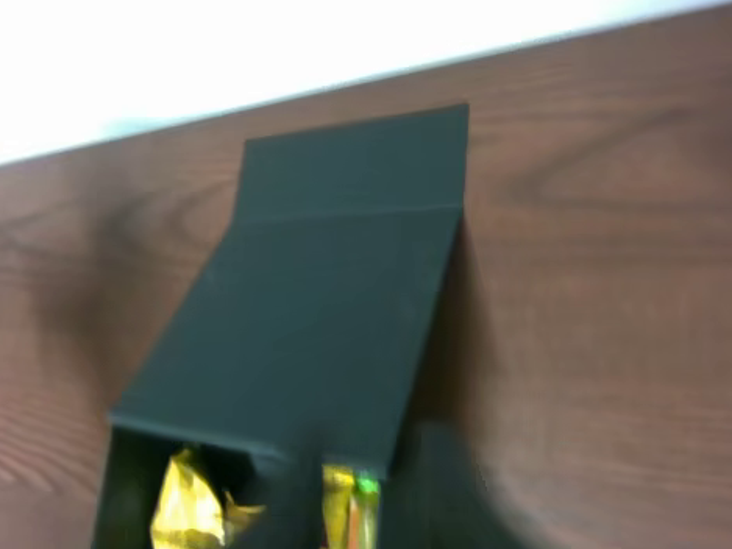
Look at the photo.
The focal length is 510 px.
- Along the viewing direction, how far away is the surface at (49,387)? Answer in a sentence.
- Looking through the camera, the surface at (49,387) is about 48.8 cm away.
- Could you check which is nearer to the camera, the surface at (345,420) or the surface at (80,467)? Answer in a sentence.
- Depth-wise, of the surface at (345,420) and the surface at (80,467), the nearer is the surface at (345,420).
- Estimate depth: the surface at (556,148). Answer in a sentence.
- The depth of the surface at (556,148) is 31.5 cm.
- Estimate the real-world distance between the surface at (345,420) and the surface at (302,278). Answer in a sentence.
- The distance from the surface at (345,420) to the surface at (302,278) is 11.7 cm.
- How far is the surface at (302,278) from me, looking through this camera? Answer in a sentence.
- Along the camera's viewing axis, the surface at (302,278) is 34.3 cm out.
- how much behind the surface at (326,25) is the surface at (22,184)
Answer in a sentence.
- The camera's distance to the surface at (22,184) is greater than its distance to the surface at (326,25) by 21.8 cm.
